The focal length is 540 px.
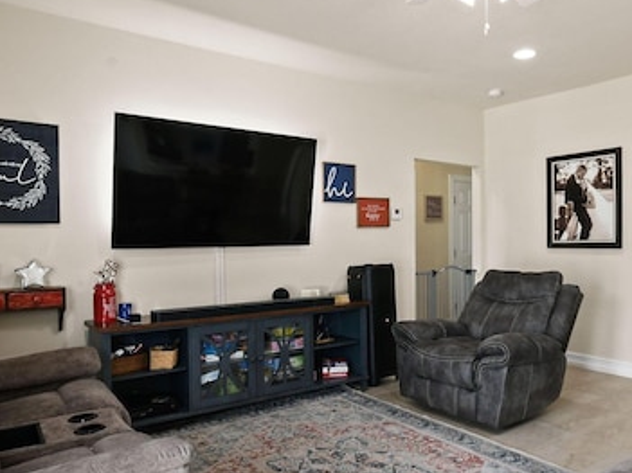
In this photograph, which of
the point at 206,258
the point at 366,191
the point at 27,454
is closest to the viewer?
the point at 27,454

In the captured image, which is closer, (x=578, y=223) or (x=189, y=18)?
(x=189, y=18)

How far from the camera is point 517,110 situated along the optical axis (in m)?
5.48

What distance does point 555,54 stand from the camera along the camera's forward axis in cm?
402

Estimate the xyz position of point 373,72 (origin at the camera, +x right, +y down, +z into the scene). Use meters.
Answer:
(0.51, -1.40, 4.62)

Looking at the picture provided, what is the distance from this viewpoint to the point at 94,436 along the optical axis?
2153mm

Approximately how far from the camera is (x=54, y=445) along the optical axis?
6.77 ft

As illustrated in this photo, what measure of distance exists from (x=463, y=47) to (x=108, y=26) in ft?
8.09

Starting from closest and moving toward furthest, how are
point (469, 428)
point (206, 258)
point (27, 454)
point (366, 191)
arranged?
1. point (27, 454)
2. point (469, 428)
3. point (206, 258)
4. point (366, 191)

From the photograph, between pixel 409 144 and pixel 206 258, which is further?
pixel 409 144

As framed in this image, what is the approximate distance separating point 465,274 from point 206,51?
4084 mm

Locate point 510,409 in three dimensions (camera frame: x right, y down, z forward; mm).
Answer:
(1210, 1069, 3221)

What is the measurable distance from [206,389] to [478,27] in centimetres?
305

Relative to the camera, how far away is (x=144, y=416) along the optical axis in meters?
3.57

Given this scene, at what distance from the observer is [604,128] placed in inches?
185

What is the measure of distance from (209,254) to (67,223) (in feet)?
3.18

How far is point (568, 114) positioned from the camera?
5007 millimetres

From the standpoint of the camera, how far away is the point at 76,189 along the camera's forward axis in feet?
12.1

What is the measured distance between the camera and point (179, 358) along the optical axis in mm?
3769

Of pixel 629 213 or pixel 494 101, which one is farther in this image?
pixel 494 101

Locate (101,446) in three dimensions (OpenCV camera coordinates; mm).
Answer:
(-742, 744, 2000)

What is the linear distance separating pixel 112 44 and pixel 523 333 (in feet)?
11.3

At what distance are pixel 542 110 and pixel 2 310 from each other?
4798mm
